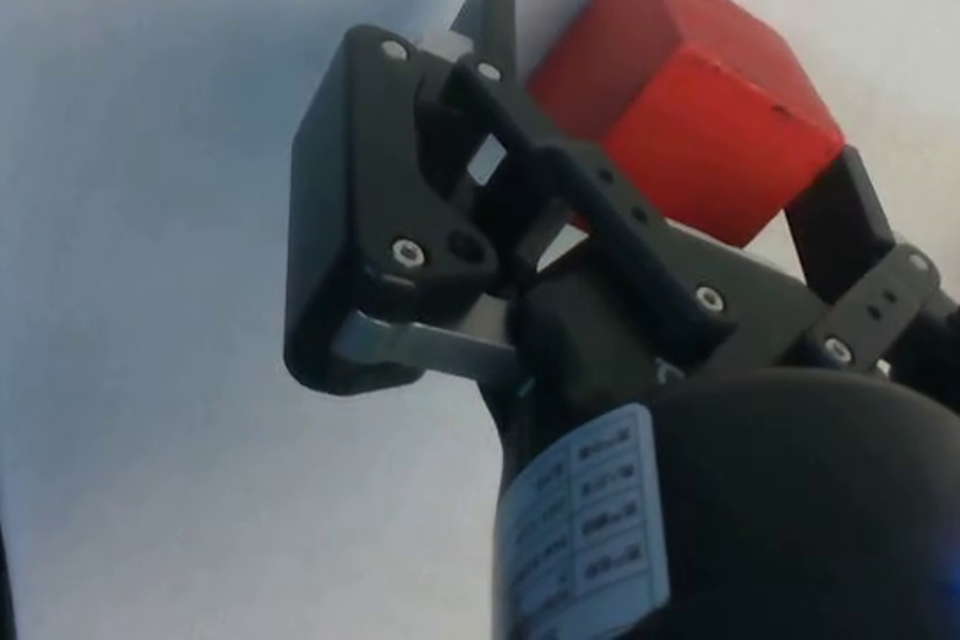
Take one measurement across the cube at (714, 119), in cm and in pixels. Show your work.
True size: about 6.8 cm
Edges: (580, 12), (802, 189)
Size in the image = sqrt((802 - 580)^2 + (189 - 12)^2) = 284 px
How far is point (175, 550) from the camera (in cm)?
37.6
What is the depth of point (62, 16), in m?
0.250
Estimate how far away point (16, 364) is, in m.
0.315
